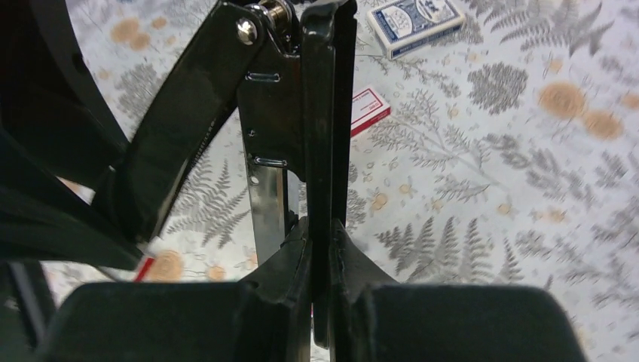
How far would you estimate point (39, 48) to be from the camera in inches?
4.69

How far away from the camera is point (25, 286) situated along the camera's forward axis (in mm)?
348

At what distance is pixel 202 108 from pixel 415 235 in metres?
0.239

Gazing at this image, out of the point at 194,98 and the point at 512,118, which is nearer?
the point at 194,98

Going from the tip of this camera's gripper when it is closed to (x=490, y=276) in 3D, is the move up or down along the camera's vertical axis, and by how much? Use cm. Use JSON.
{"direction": "down", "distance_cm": 5.9}

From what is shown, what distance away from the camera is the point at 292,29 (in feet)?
0.305

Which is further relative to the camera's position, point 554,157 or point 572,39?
point 572,39

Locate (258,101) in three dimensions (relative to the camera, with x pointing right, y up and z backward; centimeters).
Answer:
(-2.0, 2.5, -9.9)

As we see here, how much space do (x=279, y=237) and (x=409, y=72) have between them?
11.55 inches

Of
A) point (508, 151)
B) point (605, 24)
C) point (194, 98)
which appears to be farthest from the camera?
point (605, 24)

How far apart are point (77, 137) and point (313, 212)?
0.116m

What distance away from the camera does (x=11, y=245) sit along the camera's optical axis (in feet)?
0.435

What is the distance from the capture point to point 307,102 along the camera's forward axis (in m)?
0.093

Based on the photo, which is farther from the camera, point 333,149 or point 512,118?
point 512,118

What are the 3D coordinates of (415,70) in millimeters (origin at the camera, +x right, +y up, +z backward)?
(102, 125, -356)

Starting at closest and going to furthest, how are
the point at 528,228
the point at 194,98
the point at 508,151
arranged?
the point at 194,98
the point at 528,228
the point at 508,151

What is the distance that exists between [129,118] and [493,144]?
0.421 meters

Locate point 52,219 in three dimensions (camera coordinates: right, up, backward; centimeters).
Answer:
(-10.3, -1.3, -12.3)

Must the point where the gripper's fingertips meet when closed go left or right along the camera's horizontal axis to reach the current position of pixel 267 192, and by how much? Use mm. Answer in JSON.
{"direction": "left", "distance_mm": 19}

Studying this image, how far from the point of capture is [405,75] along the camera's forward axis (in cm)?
35.5

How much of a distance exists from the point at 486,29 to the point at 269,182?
0.359 metres

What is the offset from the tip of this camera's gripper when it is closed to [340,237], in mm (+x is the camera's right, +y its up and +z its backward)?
(7, 0, 36)

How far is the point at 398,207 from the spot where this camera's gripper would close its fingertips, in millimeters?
174

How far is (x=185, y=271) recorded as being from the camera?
324 mm

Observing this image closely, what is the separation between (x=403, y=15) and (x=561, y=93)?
0.180 meters

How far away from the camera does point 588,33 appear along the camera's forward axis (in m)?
0.333

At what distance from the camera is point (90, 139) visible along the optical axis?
0.145m
